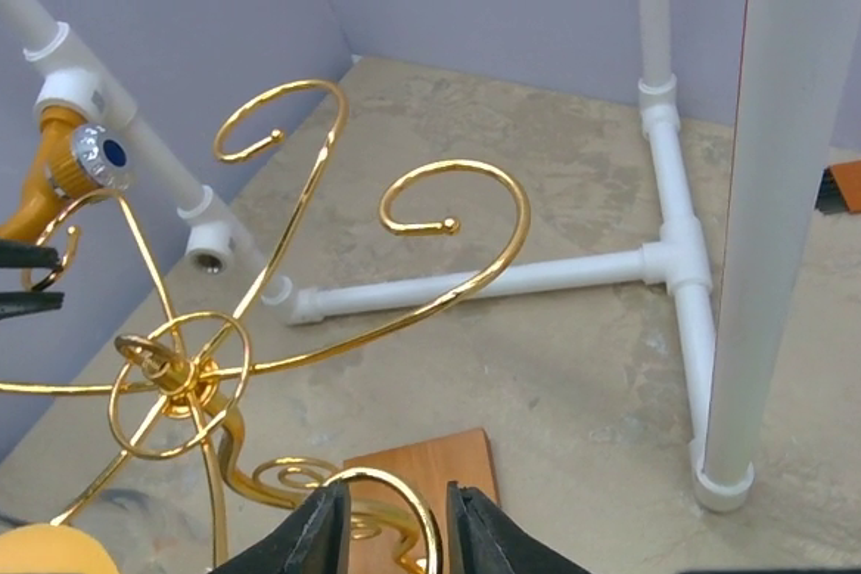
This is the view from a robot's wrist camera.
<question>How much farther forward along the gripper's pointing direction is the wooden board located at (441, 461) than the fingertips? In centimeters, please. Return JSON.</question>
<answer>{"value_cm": 20.5}</answer>
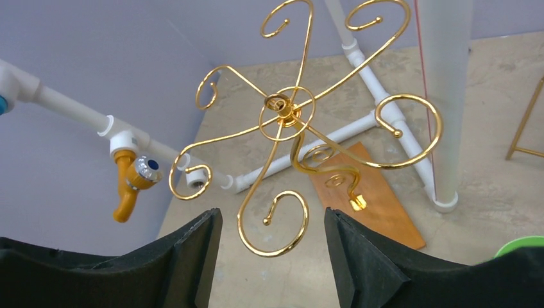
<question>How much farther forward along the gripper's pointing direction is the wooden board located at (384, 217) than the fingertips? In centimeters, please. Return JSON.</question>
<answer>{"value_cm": 16.0}</answer>
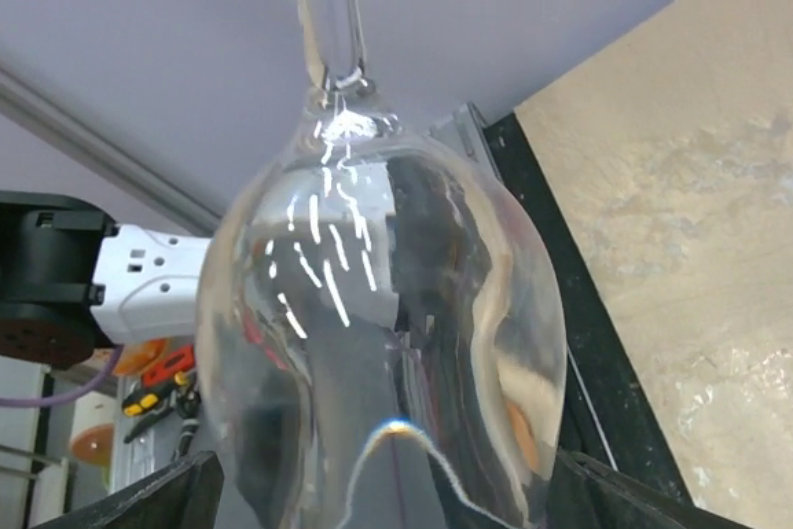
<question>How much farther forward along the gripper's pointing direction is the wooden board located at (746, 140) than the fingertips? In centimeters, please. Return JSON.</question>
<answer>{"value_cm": 32.9}</answer>
